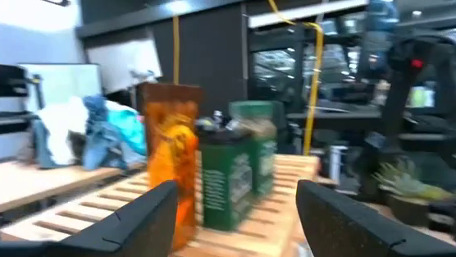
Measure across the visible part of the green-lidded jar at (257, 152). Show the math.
Real span ~ 10.8 cm
Endpoints: (250, 101), (263, 196)
Span in the image = sqrt((263 - 250)**2 + (196 - 101)**2) = 96 px
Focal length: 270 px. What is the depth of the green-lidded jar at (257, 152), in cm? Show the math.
Distance = focal length * real span / span in the image = 270 * 10.8 / 96 = 30.4 cm
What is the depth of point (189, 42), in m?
3.188
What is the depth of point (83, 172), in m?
1.186
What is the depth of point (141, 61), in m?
3.495
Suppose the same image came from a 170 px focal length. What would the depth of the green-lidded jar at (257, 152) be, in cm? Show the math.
Distance = focal length * real span / span in the image = 170 * 10.8 / 96 = 19.1 cm
